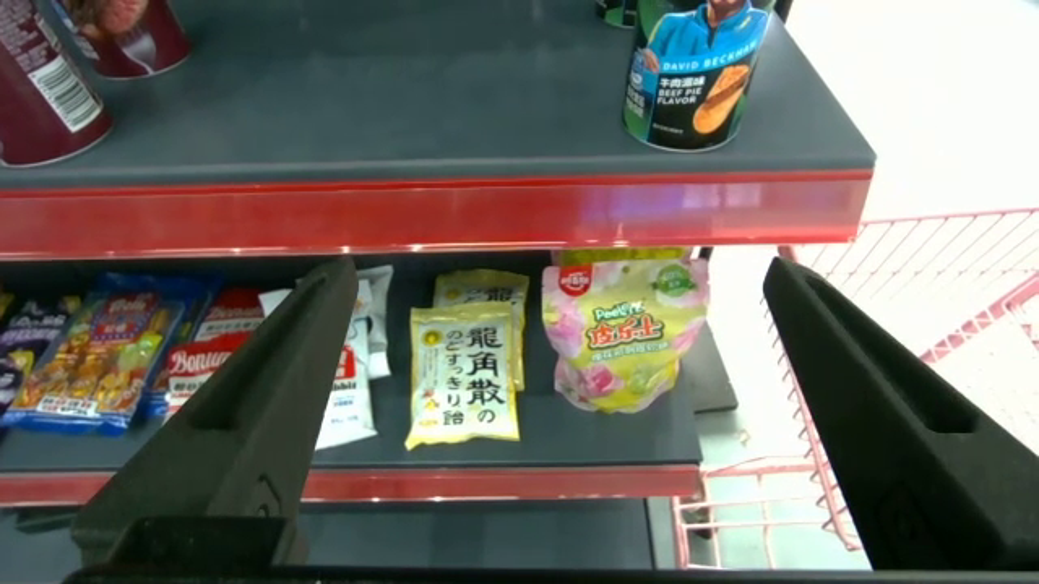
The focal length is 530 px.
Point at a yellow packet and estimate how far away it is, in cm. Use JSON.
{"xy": [463, 398], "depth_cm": 69.2}
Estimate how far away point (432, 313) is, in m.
0.76
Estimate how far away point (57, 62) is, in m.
0.29
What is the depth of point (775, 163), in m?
0.29
